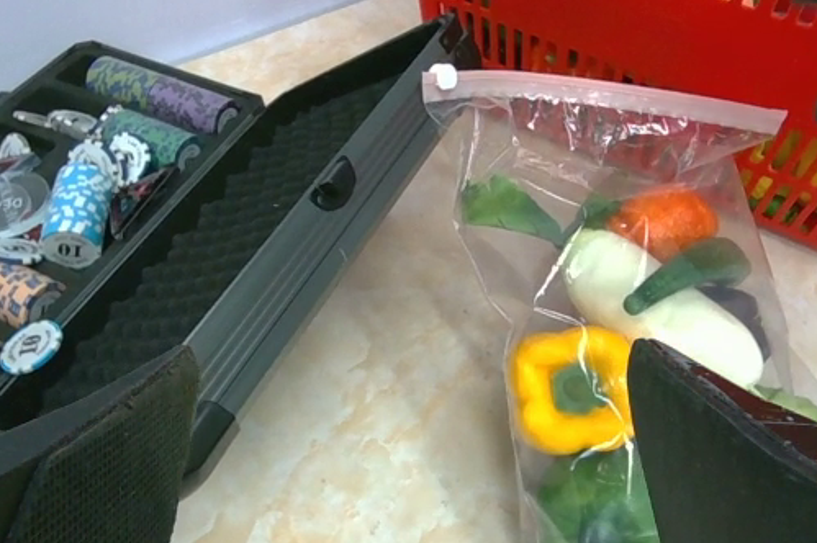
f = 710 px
the white radish near (655,313) vs the pinkish zipper near (604,102) closer to fingers ... white radish
fingertip approach offset of the orange tomato near (662,219) (centimetres) ... 22.4
left/right shift for the orange tomato near (662,219) (centimetres; use signs: + is right) ... 15.2
